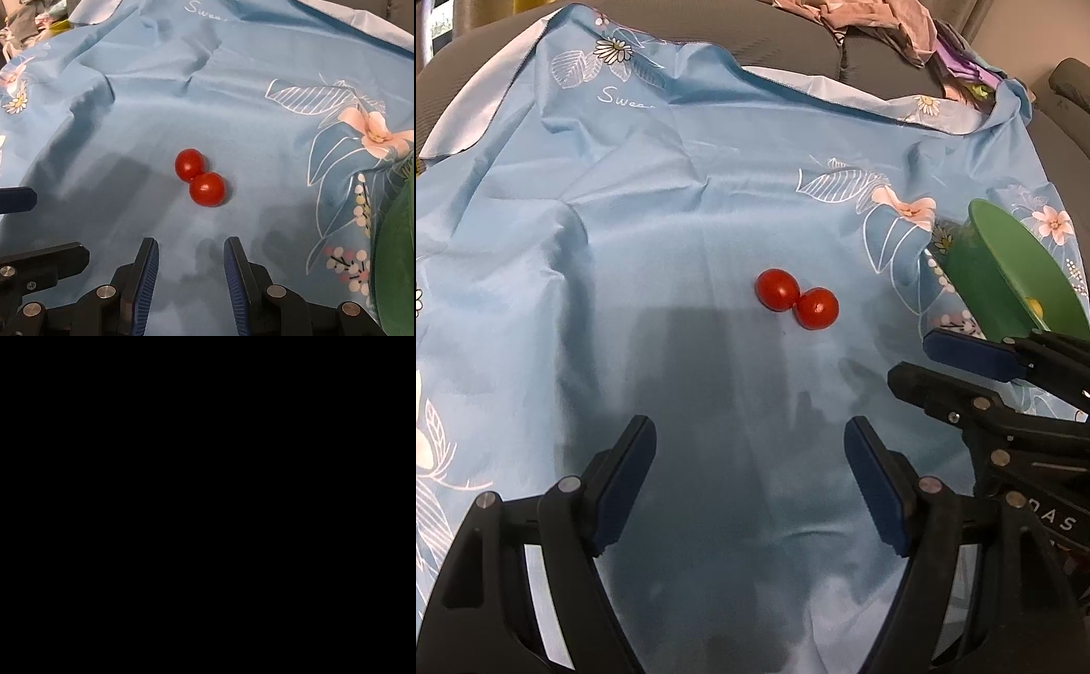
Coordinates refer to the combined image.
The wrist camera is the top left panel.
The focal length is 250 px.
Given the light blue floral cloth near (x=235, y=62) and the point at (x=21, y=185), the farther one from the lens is the light blue floral cloth near (x=235, y=62).
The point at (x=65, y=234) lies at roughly 187 millimetres from the camera.
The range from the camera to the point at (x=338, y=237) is 158 millimetres.
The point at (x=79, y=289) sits 159 millimetres from the camera.
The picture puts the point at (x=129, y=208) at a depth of 203 millimetres.
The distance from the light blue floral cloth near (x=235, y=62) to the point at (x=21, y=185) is 290 millimetres.
